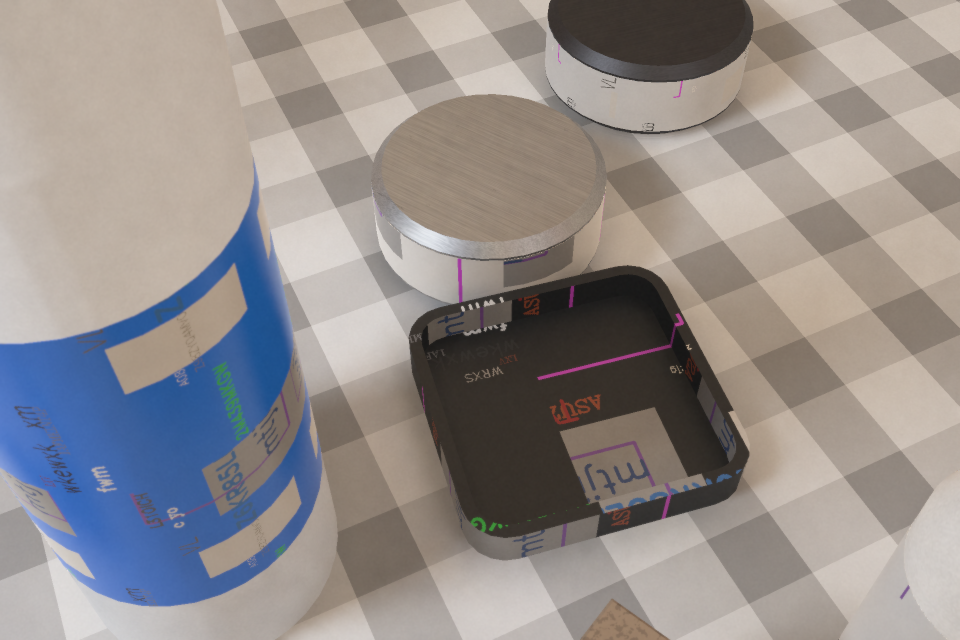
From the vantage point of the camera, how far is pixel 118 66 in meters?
0.16

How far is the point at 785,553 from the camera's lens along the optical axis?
325 millimetres

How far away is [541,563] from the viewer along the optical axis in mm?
324

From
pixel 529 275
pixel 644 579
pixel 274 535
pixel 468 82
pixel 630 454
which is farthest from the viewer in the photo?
pixel 468 82

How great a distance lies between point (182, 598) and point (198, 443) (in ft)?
0.21

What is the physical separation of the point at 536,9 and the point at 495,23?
0.02 metres

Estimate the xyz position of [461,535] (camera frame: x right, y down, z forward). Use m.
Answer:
(-0.006, 0.066, 0.330)

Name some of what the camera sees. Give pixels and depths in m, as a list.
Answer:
- tray (573,411): 0.355 m

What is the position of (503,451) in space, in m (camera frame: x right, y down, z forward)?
(0.008, 0.042, 0.345)

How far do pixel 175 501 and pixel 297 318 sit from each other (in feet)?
0.50

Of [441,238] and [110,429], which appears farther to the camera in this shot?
[441,238]

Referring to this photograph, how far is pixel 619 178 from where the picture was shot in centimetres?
42.8

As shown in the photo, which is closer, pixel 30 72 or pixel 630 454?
pixel 30 72

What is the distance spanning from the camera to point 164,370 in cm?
20.6

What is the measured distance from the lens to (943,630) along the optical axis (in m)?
0.23

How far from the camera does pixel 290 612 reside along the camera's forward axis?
1.003ft

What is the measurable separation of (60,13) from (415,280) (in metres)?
0.23

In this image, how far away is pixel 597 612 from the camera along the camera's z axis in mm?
314
